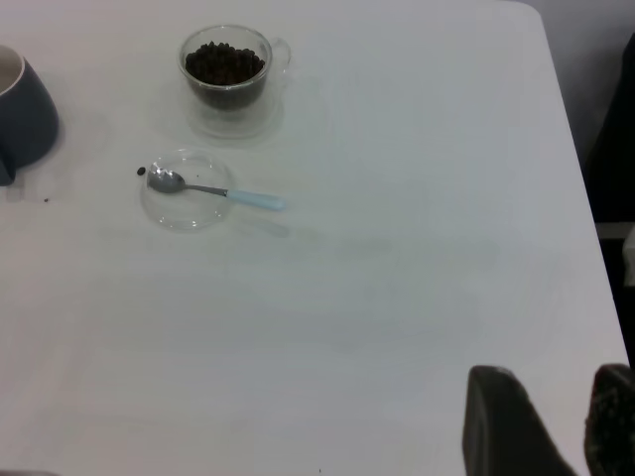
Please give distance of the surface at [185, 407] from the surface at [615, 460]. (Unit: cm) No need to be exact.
39 centimeters
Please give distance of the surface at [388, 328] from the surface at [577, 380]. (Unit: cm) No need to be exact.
15 centimeters
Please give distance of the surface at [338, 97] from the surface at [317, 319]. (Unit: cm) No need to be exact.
26 centimeters
